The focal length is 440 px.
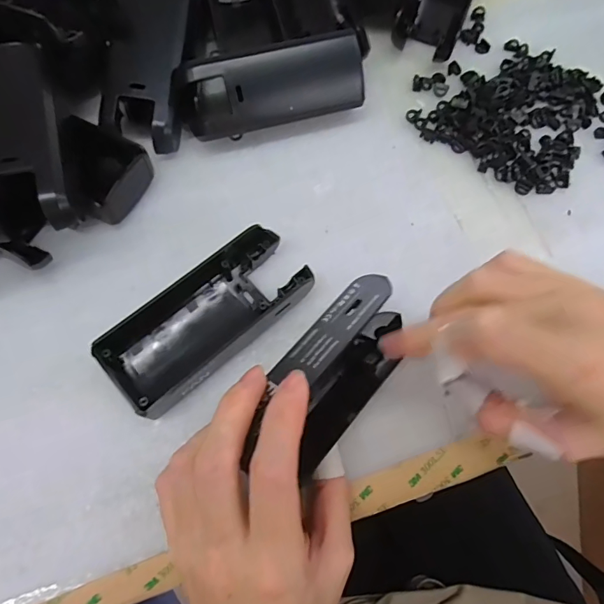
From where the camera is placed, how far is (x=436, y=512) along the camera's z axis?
44.0cm

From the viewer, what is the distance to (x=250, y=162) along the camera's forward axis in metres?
0.277

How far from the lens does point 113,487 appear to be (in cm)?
21.1

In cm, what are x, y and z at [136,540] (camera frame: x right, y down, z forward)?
(-7.7, 11.1, 20.5)

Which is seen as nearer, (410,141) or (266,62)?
(266,62)

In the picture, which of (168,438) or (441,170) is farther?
(441,170)

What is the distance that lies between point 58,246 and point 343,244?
165mm

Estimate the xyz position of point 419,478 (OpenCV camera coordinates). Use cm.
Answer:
(5.9, 8.8, 22.0)

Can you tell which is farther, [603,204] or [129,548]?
[603,204]

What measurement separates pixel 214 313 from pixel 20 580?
0.149m

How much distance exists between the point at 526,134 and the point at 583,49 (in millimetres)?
98

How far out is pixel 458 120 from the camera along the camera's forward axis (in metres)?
0.287

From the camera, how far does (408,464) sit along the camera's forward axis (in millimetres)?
220

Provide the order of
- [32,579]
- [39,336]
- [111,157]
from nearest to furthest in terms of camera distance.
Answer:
[32,579] < [39,336] < [111,157]

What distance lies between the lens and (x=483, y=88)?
294mm

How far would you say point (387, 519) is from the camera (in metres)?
0.445

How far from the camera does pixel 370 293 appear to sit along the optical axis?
0.206m

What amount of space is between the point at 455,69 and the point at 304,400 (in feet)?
0.867

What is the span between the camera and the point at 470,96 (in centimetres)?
29.2

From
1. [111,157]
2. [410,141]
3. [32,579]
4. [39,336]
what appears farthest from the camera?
[410,141]

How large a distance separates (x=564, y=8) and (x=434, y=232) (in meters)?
0.235

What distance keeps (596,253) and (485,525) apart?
0.292 metres

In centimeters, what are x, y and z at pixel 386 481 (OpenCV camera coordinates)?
(4.2, 8.9, 21.8)
